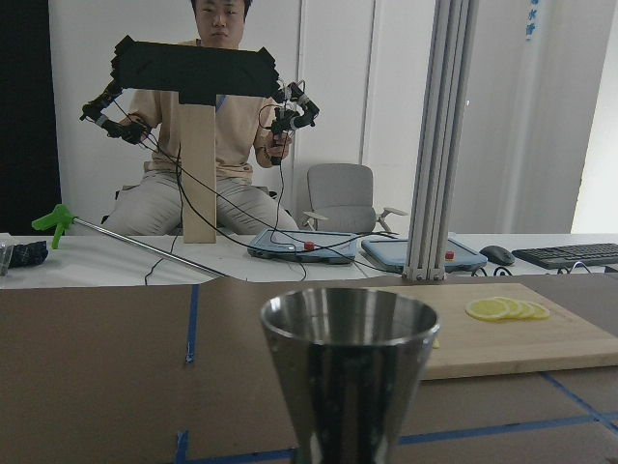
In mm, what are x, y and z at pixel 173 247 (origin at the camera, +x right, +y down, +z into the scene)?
(-388, 38, 1279)

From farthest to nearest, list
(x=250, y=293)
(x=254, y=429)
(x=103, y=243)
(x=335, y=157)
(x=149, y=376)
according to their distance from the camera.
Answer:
(x=335, y=157) > (x=103, y=243) > (x=250, y=293) > (x=149, y=376) > (x=254, y=429)

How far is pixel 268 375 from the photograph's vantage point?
1.608ft

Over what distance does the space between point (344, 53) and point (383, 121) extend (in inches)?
18.26

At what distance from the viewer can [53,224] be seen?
48.16 inches

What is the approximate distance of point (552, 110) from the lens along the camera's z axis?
8.160 ft

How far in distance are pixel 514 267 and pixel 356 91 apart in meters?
1.715

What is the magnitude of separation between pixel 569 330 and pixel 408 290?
22.3 cm

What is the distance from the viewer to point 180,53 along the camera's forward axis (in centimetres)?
119.5

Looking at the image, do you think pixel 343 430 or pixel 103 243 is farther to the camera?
pixel 103 243

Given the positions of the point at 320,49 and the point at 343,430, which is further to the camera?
the point at 320,49

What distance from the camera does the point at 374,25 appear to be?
2.594 m

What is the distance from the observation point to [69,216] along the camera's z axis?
119.1cm

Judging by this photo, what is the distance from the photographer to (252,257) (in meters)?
1.233

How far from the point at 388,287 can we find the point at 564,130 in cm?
222.3

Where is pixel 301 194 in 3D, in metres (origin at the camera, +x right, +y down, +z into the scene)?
(-0.048, -0.245, 2.760)

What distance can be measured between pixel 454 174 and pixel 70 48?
7.299 feet

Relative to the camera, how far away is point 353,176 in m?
2.664

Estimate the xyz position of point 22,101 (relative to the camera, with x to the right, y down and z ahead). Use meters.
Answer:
(-1.392, -0.648, 2.170)

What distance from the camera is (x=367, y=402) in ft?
0.673

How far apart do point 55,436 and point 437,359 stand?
38.6 centimetres

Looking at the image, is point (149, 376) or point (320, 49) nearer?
point (149, 376)

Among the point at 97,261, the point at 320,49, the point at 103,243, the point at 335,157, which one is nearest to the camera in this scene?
the point at 97,261
